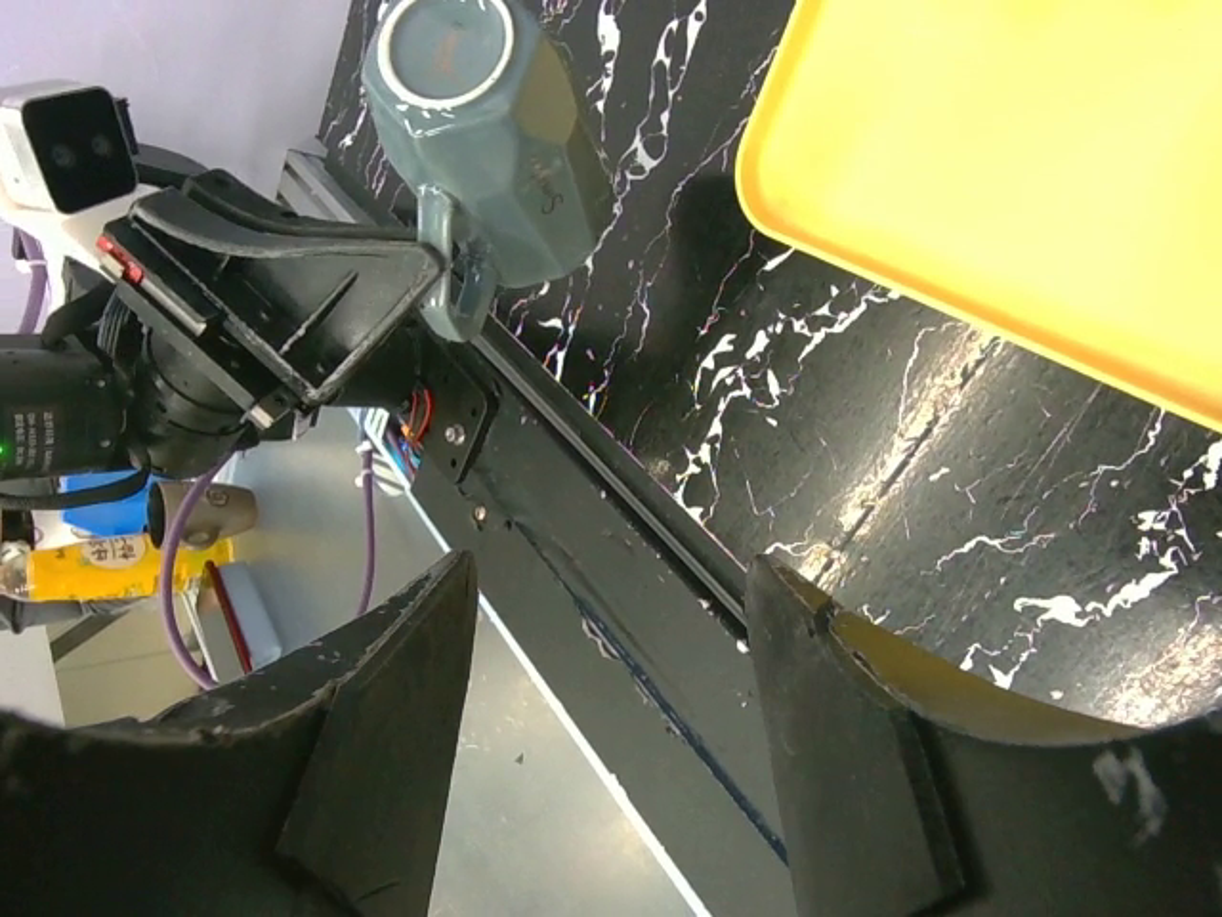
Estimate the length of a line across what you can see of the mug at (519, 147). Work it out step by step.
True size ≈ 6.8 cm
Edges: (406, 177), (589, 129)
Size in the image = √((589 - 406)² + (177 - 129)²) = 189 px
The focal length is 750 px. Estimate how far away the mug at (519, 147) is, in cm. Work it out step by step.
Depth = focal length × true size / size in the image = 750 × 6.8 / 189 = 27.0 cm
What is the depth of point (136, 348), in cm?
33.6
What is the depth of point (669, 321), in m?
0.376
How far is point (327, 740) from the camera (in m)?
0.073
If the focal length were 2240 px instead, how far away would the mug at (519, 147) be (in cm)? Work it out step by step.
Depth = focal length × true size / size in the image = 2240 × 6.8 / 189 = 80.6 cm
